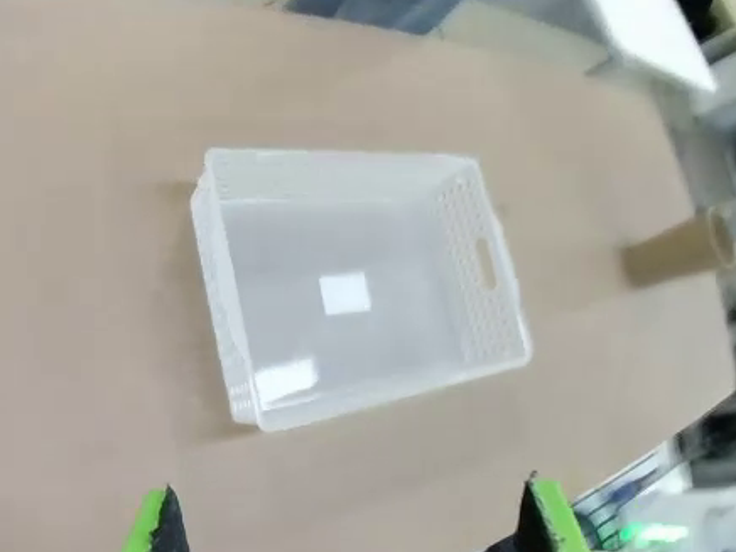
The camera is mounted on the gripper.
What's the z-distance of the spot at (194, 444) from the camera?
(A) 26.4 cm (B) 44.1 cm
(B) 44.1 cm
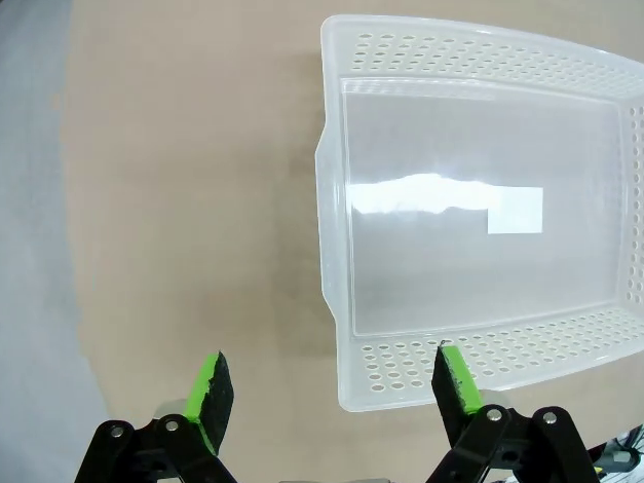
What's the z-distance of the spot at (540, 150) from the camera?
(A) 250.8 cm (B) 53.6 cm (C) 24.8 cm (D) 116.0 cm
(C) 24.8 cm
